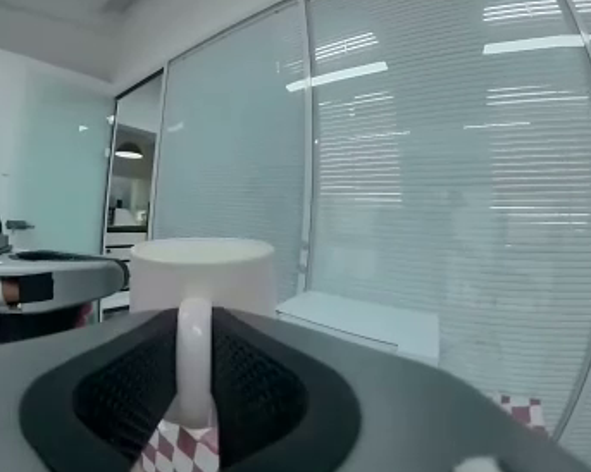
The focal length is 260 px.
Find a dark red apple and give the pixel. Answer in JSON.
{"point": null}
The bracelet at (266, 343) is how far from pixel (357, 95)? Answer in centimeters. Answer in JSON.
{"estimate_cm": null}
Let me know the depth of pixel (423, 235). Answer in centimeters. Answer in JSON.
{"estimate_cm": 100.7}
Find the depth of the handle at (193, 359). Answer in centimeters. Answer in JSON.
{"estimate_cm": 9.8}
